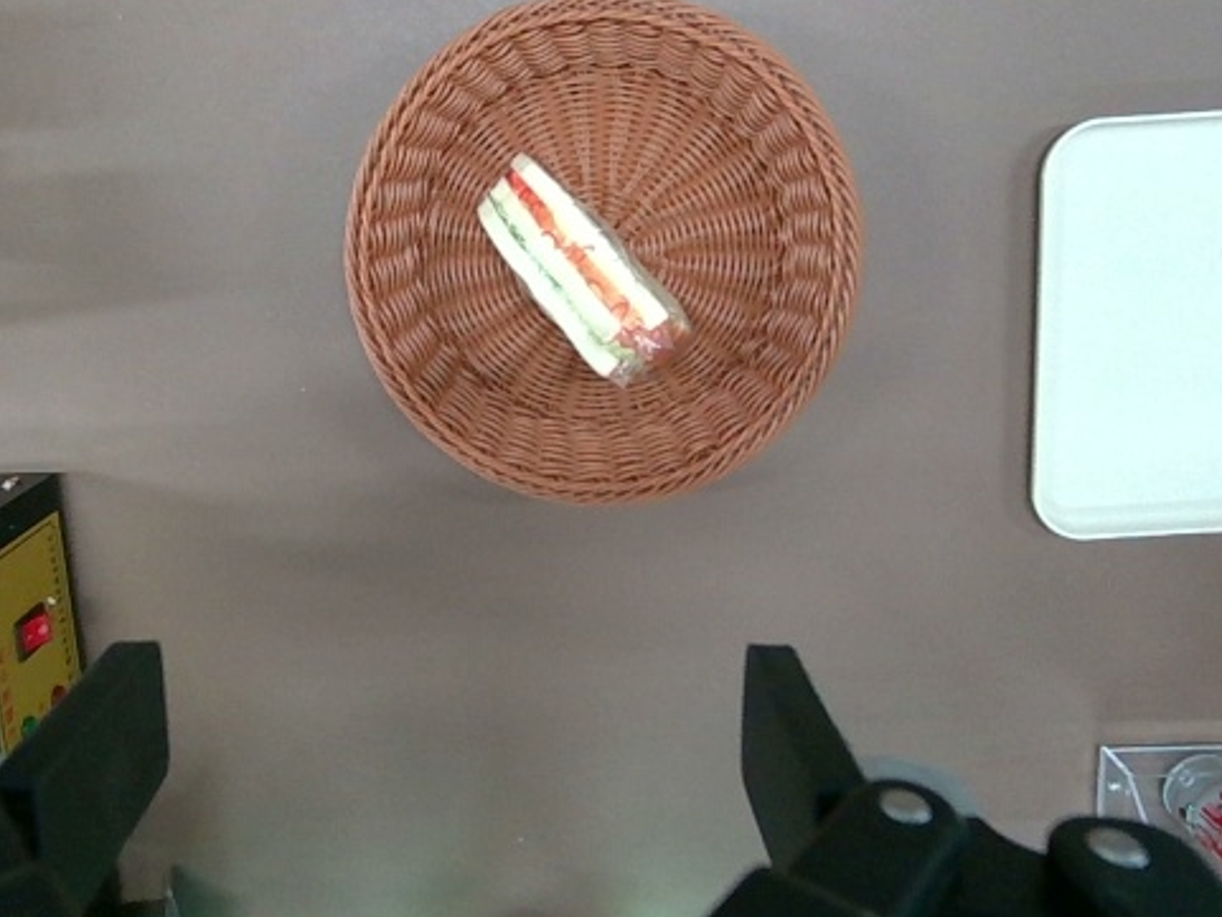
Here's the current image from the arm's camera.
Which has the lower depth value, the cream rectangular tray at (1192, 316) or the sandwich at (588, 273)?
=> sandwich
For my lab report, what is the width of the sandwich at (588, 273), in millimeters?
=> 53
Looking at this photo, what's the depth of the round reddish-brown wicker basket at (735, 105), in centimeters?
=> 57.1
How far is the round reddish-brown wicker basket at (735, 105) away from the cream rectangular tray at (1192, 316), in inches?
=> 12.5
